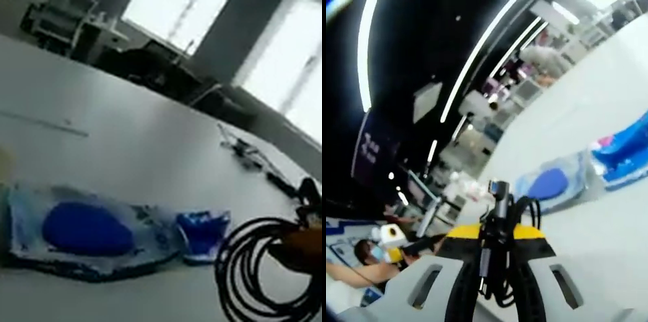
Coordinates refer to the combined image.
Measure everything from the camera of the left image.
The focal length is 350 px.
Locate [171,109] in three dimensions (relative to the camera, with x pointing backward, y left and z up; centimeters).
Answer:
(-129.4, -4.0, 19.3)

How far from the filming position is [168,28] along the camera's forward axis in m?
3.677

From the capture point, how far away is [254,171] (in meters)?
1.128

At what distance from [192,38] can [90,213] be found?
3325mm

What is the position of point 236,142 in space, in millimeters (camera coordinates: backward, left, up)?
(-1400, -312, 77)

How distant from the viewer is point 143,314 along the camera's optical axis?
1.029ft

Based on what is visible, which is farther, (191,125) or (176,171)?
(191,125)

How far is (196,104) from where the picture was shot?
2.153 metres

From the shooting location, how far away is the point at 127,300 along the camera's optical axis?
0.321m

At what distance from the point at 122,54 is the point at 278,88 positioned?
4.323ft

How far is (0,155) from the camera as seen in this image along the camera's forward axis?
0.275 meters

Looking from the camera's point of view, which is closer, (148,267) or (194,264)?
(148,267)

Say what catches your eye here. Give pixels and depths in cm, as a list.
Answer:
- small blue packet (202, 233): 48.4 cm

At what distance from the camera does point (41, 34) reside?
117.40 inches

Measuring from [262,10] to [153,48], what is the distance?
3.456 feet

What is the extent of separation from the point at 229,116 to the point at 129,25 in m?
2.236

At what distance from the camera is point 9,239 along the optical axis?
304 mm

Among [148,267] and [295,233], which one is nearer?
[295,233]
